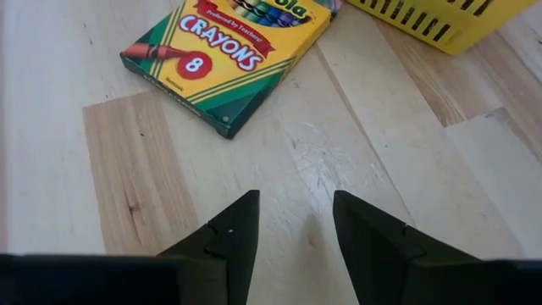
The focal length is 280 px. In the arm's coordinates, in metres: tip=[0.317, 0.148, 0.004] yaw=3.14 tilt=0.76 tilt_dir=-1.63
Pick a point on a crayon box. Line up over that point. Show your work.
Crayon box: pixel (218, 52)
Going straight down, the gripper lands at: (291, 210)
Error right in the image ≈ -0.038 m
Error up in the image ≈ 0.080 m
Image right, in the arm's axes = (cos(yaw), sin(yaw)) = (cos(3.14), sin(3.14)) = (-1.000, 0.002)
Image up, in the arm's axes = (-sin(yaw), cos(yaw)) = (-0.002, -1.000)
Move = error right × image right + error up × image up = -0.038 × (-1.000, 0.002) + 0.080 × (-0.002, -1.000) = (0.038, -0.080) m
New position = tip + move = (0.317, 0.148) + (0.038, -0.080) = (0.355, 0.068) m
Distance to move = √(0.038² + (-0.080)²) = 0.089 m
Lined up before moving (within 0.02 m)? 0.089 ≥ 0.02, so no
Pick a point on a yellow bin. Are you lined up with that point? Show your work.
Yellow bin: pixel (450, 24)
Going straight down, the gripper lands at: (291, 210)
Error right in the image ≈ 0.088 m
Error up in the image ≈ 0.098 m
Image right, in the arm's axes = (cos(yaw), sin(yaw)) = (cos(3.14), sin(3.14)) = (-1.000, 0.002)
Image up, in the arm's axes = (-sin(yaw), cos(yaw)) = (-0.002, -1.000)
Move = error right × image right + error up × image up = 0.088 × (-1.000, 0.002) + 0.098 × (-0.002, -1.000) = (-0.088, -0.098) m
New position = tip + move = (0.317, 0.148) + (-0.088, -0.098) = (0.229, 0.050) m
Distance to move = √((-0.088)² + (-0.098)²) = 0.132 m
Lined up (within 0.02 m)? 0.132 ≥ 0.02, so no
